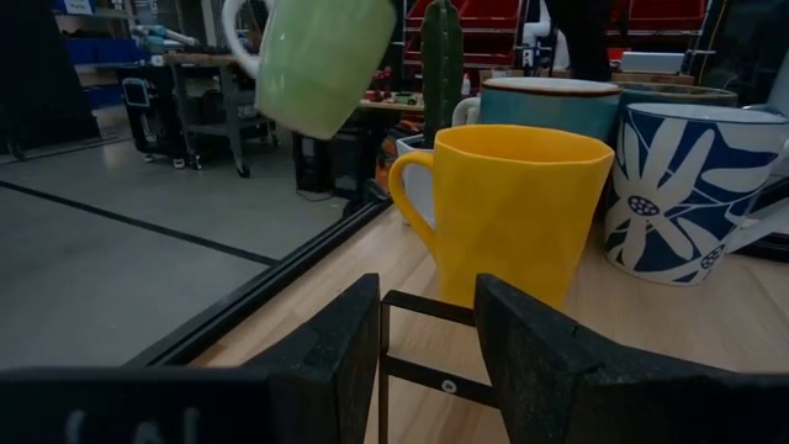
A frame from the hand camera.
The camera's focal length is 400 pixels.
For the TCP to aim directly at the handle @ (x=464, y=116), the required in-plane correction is 4.4 cm right and 2.8 cm up.
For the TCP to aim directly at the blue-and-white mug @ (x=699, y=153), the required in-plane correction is 15.7 cm right and 1.8 cm up.
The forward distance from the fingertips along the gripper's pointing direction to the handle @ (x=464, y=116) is 24.1 cm.
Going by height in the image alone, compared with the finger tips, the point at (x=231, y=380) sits lower.
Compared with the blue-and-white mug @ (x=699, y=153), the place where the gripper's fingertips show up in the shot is lower.
